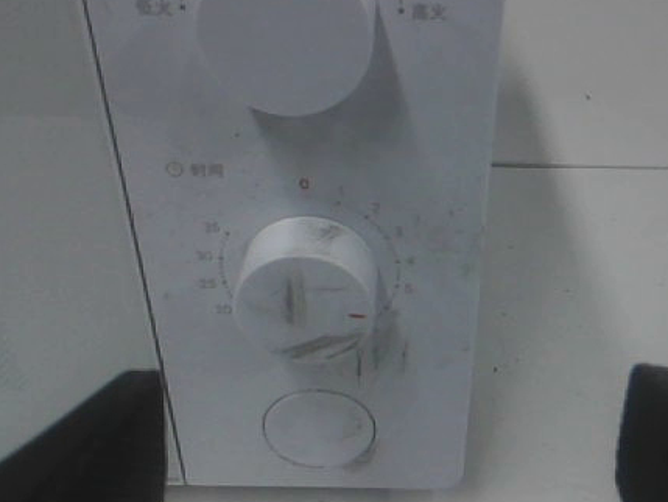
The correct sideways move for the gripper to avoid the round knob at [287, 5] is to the right.
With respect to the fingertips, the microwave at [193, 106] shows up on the left side of the frame.
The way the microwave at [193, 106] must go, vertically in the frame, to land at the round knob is up.
